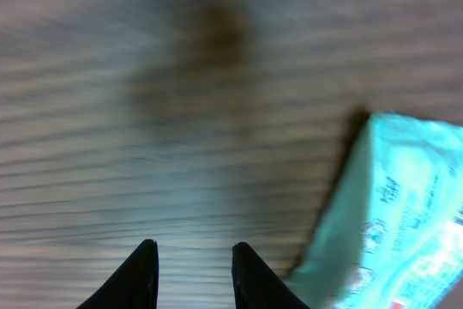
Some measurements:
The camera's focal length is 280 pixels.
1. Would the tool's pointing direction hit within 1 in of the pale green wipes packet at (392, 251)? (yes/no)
No
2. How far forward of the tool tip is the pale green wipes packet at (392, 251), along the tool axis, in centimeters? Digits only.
1.0
